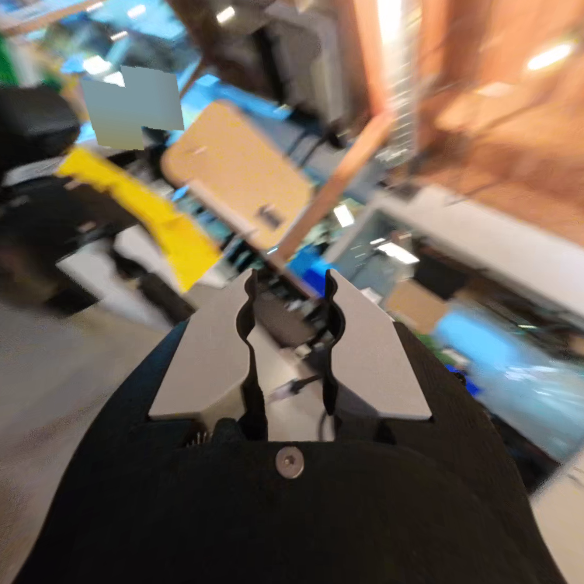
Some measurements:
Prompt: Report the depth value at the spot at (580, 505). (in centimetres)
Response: approx. 256 cm

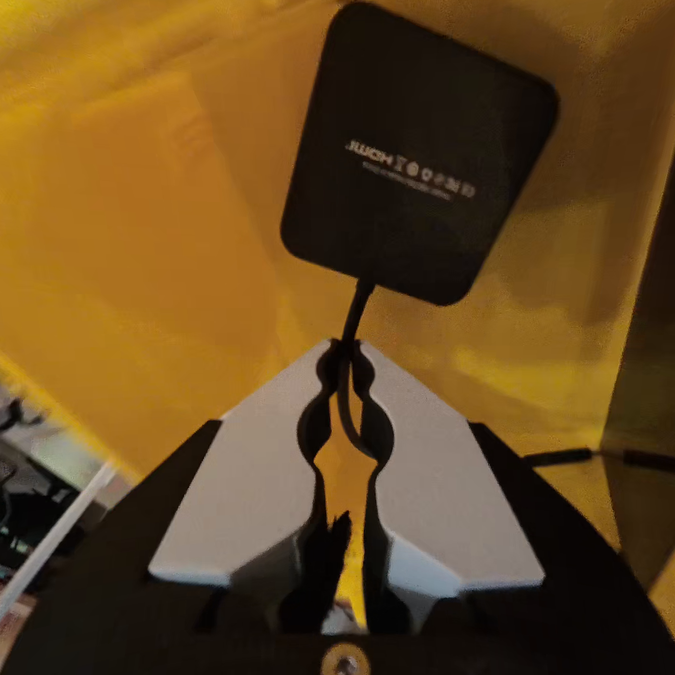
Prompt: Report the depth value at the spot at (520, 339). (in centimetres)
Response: approx. 17 cm

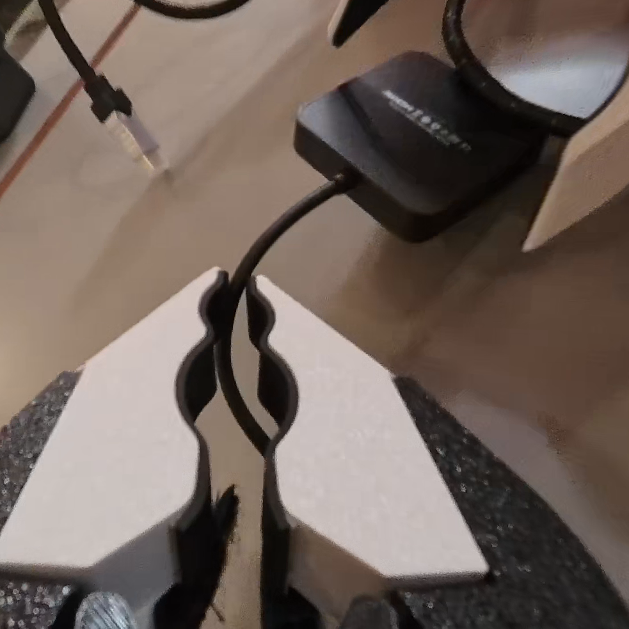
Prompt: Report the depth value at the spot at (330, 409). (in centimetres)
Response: approx. 9 cm

